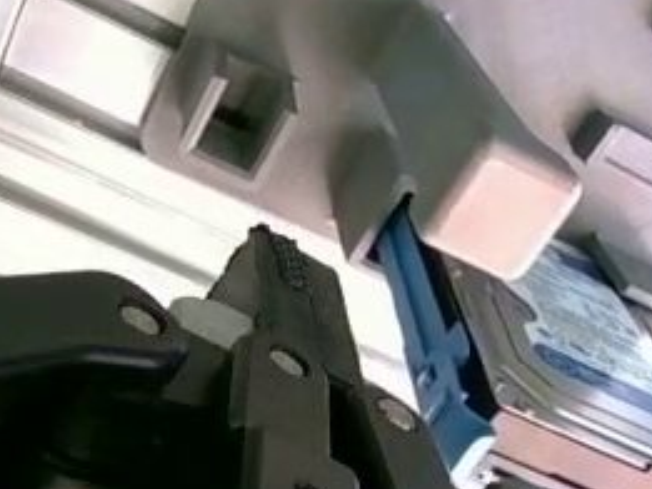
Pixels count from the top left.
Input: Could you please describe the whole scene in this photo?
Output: A black jointed mechanism reaches in from the lower left, next to a blue plastic part that sits in a grey fixture. A metal hard drive lies at the right, beside the blue part. Grey holders and pale metal rails fill the background.
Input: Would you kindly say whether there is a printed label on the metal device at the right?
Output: Yes, there is a printed label on it.
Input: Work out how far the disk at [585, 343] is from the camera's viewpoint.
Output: 301 mm
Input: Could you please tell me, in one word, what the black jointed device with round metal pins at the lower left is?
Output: Gripper
